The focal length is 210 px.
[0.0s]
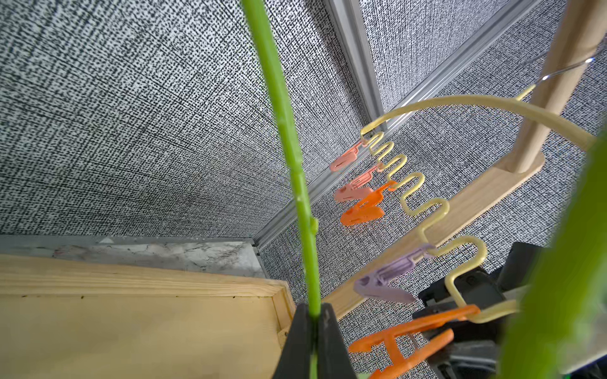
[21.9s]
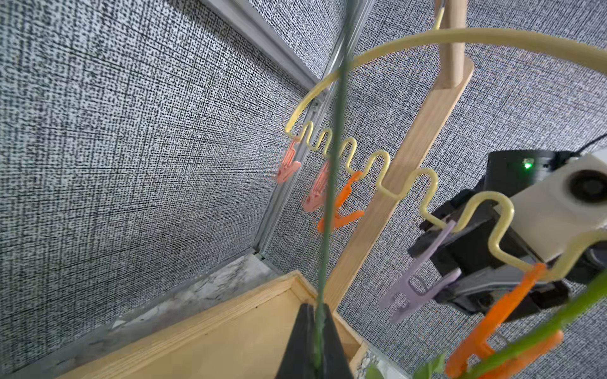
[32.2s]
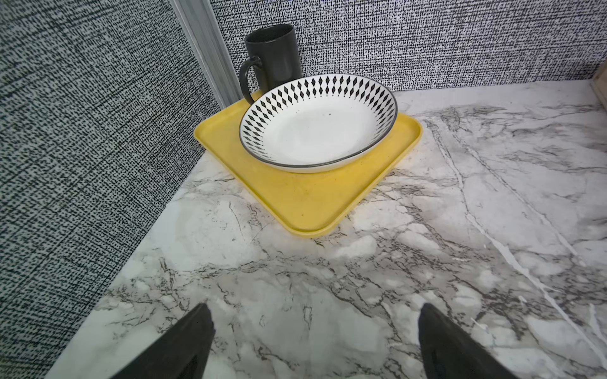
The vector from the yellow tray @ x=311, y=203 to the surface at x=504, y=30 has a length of 39.2 cm.
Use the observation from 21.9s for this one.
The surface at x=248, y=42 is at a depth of 32.5 cm.
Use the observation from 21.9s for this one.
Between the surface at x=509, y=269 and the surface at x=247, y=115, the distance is 40.0 cm.
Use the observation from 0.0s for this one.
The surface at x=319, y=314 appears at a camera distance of 8.4 cm.
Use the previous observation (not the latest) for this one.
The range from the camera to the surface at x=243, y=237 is 58.9 cm.
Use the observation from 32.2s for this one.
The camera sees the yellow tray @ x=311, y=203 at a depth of 22.8 cm.
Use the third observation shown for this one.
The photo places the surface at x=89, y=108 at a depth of 25.3 cm.
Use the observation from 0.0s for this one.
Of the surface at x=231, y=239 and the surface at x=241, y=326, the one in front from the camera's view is the surface at x=241, y=326.
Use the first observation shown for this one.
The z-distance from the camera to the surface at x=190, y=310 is 34.3 cm.
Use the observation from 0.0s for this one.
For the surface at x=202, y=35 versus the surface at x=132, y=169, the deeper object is the surface at x=132, y=169.
